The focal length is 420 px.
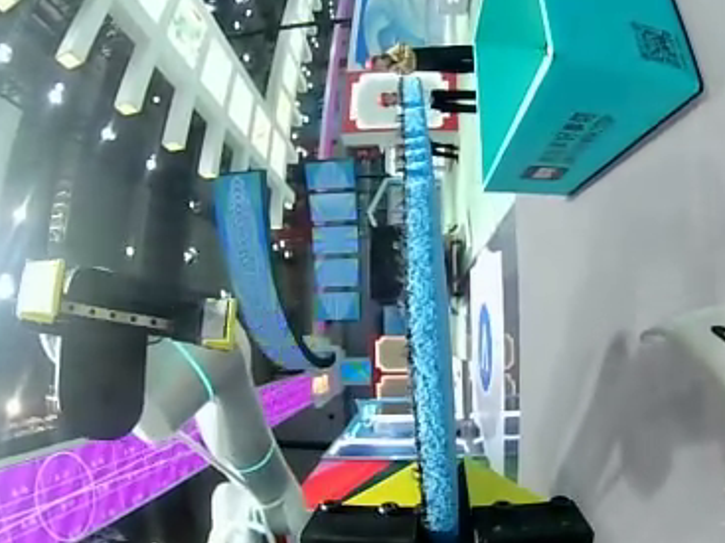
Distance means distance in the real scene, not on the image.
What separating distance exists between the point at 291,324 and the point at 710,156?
7795 millimetres

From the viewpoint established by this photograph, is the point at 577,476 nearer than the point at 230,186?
Yes

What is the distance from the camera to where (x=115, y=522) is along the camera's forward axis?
14.923 ft

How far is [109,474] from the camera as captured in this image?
15.772 ft

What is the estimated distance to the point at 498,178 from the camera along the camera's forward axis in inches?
20.94

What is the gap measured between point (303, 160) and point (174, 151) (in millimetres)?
2581

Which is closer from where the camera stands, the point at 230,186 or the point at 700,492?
the point at 700,492

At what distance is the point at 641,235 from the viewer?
37.1 cm

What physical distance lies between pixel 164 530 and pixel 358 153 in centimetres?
757.3

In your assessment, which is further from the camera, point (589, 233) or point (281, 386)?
point (281, 386)

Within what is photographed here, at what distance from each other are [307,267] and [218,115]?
3.353 m

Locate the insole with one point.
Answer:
(427, 312)

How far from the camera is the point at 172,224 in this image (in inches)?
263.95

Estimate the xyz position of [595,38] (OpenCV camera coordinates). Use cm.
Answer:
(16.6, -18.6, 24.9)

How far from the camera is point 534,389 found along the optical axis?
2.570 ft

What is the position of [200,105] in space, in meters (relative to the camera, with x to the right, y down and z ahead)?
(-3.063, -3.025, 6.871)

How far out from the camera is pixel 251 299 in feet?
25.150

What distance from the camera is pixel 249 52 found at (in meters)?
7.647
